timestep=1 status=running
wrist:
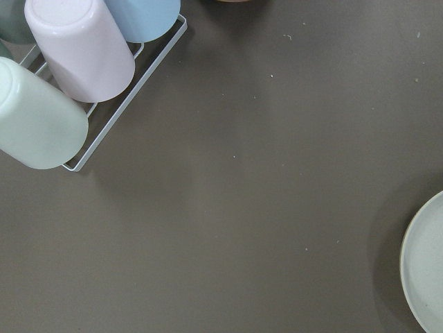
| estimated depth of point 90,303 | 36 cm |
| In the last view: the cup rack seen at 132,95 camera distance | 37 cm |
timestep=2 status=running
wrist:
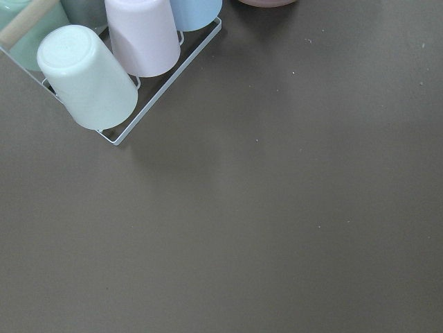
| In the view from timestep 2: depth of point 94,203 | 42 cm |
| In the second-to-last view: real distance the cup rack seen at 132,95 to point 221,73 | 11 cm |
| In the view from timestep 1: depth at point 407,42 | 39 cm |
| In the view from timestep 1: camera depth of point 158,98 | 38 cm |
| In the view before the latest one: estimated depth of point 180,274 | 36 cm |
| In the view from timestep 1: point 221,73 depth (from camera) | 38 cm |
